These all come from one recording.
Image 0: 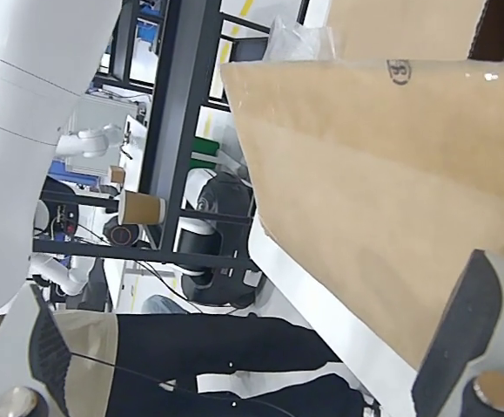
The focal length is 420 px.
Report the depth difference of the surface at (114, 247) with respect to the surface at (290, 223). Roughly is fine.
In this image, the surface at (114, 247) is behind the surface at (290, 223) by roughly 0.53 m.

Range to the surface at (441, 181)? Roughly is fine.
Along the camera's viewing axis, the surface at (441, 181) is 0.12 m out.

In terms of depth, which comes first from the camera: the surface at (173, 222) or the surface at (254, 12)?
Depth-wise, of the surface at (173, 222) and the surface at (254, 12), the nearer is the surface at (173, 222).

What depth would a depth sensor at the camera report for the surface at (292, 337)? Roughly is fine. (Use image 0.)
The surface at (292, 337) lies at roughly 1.07 m from the camera.

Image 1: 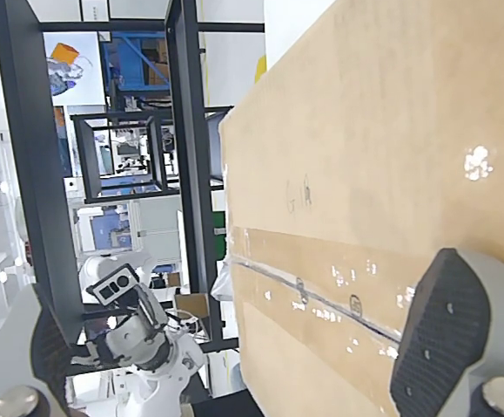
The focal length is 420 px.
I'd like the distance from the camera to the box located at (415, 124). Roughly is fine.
Seen from the camera, the box located at (415, 124) lies at a depth of 0.12 m.

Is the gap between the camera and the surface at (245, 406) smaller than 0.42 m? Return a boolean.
false

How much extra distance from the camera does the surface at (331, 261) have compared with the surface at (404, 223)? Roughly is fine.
Subtracting the depth of the surface at (404, 223) from that of the surface at (331, 261) gives 0.05 m.

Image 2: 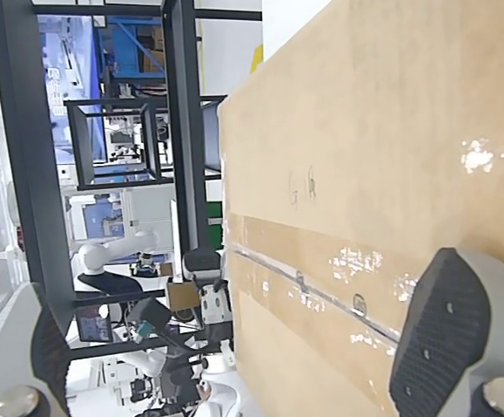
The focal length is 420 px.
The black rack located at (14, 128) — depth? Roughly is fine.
From the lens, the black rack located at (14, 128) is about 0.77 m away.

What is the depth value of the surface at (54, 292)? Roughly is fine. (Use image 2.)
The depth at the surface at (54, 292) is 0.85 m.

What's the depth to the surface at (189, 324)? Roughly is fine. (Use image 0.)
Relative to the camera, the surface at (189, 324) sits at a depth of 0.95 m.

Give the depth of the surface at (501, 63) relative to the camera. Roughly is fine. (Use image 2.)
From the look of it, the surface at (501, 63) is 0.09 m from the camera.

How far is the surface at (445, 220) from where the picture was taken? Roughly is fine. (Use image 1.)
Looking through the camera, the surface at (445, 220) is about 0.11 m away.

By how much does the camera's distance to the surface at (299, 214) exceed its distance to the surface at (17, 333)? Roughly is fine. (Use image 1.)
The range offset of the surface at (299, 214) beyond the surface at (17, 333) is 0.11 m.

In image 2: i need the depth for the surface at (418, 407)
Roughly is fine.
The camera sees the surface at (418, 407) at a depth of 0.08 m.

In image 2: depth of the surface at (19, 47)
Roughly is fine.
The surface at (19, 47) has a depth from the camera of 0.83 m.

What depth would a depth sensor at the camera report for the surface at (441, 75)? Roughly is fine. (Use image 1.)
In camera coordinates, the surface at (441, 75) has a depth of 0.10 m.

